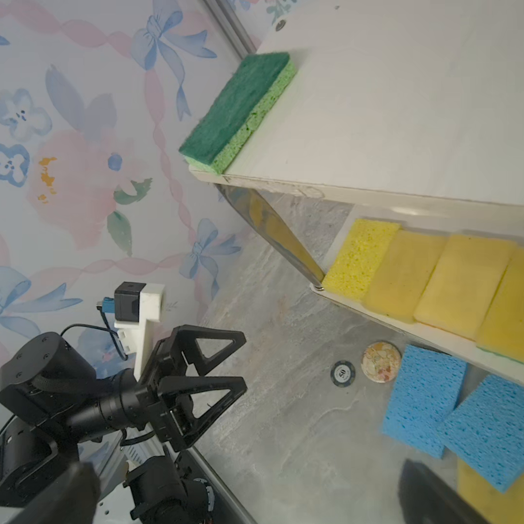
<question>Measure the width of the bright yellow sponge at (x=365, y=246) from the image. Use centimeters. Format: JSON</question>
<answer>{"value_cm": 6.6}</answer>
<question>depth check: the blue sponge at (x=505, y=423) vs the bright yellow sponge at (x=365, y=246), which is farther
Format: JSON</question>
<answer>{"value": "bright yellow sponge"}</answer>
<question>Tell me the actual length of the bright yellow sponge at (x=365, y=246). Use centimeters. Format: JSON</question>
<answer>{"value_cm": 12.3}</answer>
